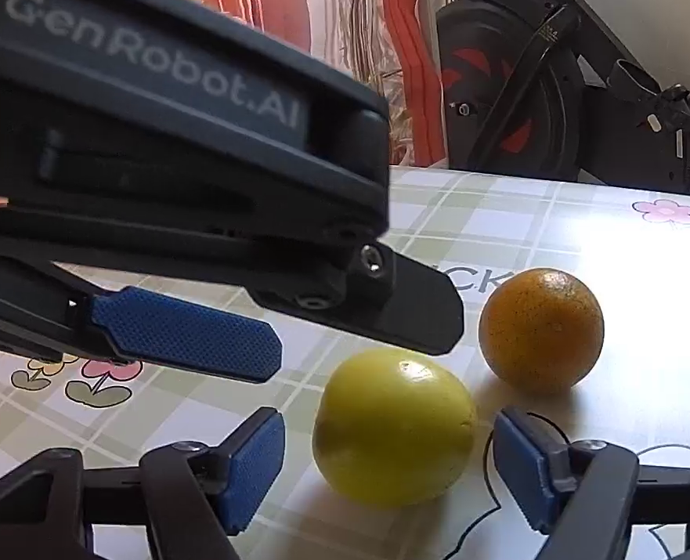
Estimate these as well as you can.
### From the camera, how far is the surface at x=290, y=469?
7.4 inches

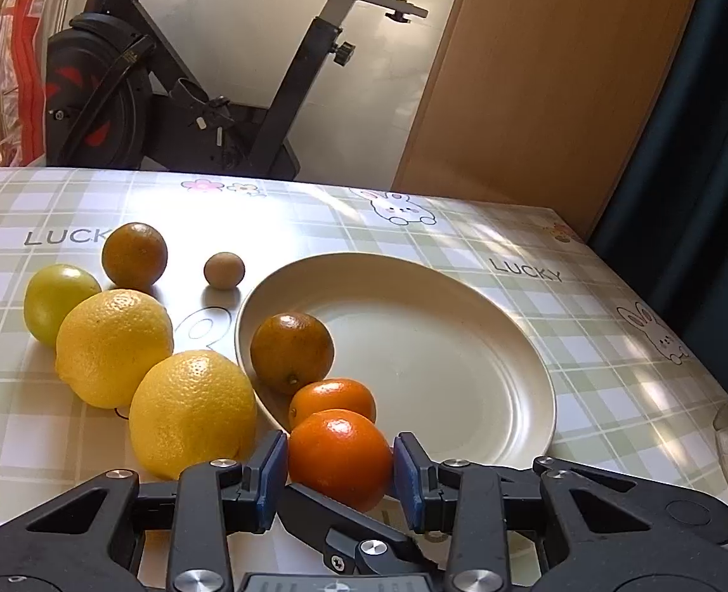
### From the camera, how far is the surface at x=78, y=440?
7.5 inches

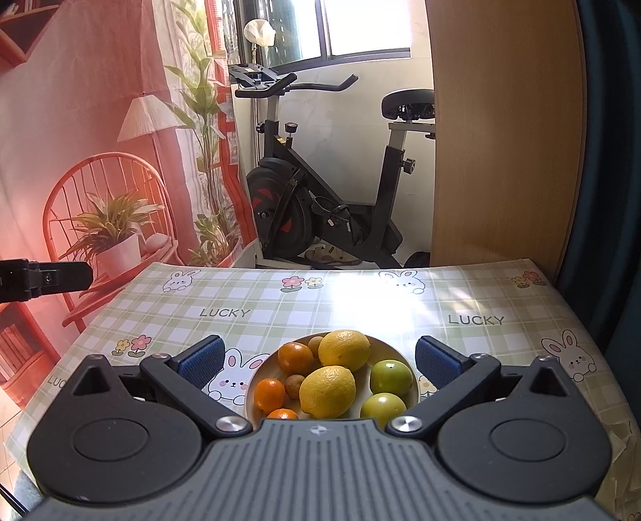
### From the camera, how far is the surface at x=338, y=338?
13.3 inches

